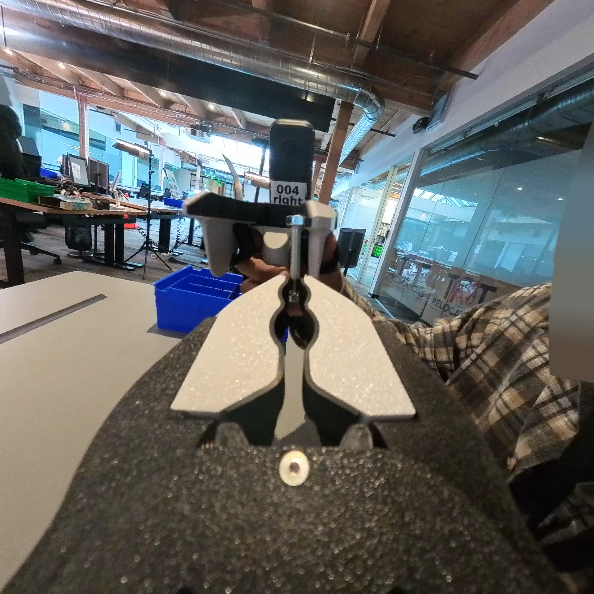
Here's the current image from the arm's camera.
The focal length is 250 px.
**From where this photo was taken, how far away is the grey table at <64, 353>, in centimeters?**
~40.8 cm.

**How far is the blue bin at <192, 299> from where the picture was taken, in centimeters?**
~51.2 cm.

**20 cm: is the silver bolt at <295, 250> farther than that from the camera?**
No.

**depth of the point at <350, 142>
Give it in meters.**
~4.454 m.

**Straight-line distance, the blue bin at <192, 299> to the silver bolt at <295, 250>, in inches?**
~17.2 in.

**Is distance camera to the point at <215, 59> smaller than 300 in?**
Yes.

